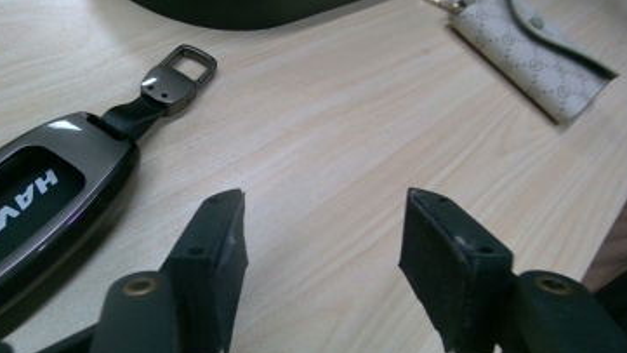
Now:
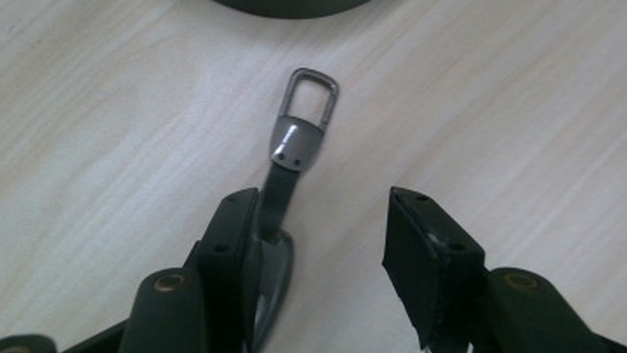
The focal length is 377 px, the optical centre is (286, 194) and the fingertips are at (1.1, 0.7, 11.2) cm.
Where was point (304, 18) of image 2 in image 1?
[201, 26]
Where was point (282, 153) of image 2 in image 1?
[152, 85]
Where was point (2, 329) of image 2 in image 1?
out of view
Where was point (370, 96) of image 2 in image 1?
[245, 82]
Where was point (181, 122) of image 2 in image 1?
[63, 58]
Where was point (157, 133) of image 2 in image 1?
[34, 59]
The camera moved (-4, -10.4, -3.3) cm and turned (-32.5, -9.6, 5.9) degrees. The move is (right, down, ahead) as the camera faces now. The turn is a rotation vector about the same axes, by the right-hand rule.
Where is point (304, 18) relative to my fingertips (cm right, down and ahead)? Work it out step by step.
Same point in image 1: (201, 26)
Lens distortion: small
Without the rotation = (201, 26) rotated by (32.5, 9.6, -5.9) degrees = (194, -340)
Disparity in y = -340 - 18 = -358 px
Pixels from centre = -340 - 194 = -534 px
Depth = (focal length · move down - pixels from centre · move ahead) / disparity = (377 · (-10.4) - (-534) · (-3.3)) / (-358) = (-3920.8 - 1762.2) / (-358) = -5683 / (-358) = 15.9 cm
Right of the camera = (x - centre x) · depth / focal length = (304 - 286) · 15.9 / 377 = 0.8 cm
Down from the camera = (y - centre y) · depth / focal length = (18 - 194) · 15.9 / 377 = -7.4 cm
Offset = (right, down, depth) - fingertips = (0.8, -7.4, 15.9) - (1.1, 0.7, 11.2) = (-0.3, -8.1, 4.7) cm
Would closing now pinch that exact spot? no
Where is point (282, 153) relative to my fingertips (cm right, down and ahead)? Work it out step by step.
Same point in image 1: (152, 85)
Lens distortion: small
Without the rotation = (152, 85) rotated by (32.5, 9.6, -5.9) degrees = (154, -194)
Disparity in y = -194 - 153 = -347 px
Pixels from centre = -194 - 194 = -388 px
Depth = (focal length · move down - pixels from centre · move ahead) / disparity = (377 · (-10.4) - (-388) · (-3.3)) / (-347) = (-3920.8 - 1280.4) / (-347) = -5201.2 / (-347) = 15.0 cm
Right of the camera = (x - centre x) · depth / focal length = (282 - 286) · 15.0 / 377 = -0.2 cm
Down from the camera = (y - centre y) · depth / focal length = (153 - 194) · 15.0 / 377 = -1.6 cm
Offset = (right, down, depth) - fingertips = (-0.2, -1.6, 15.0) - (1.1, 0.7, 11.2) = (-1.3, -2.3, 3.8) cm
Would closing now pinch that exact spot? no
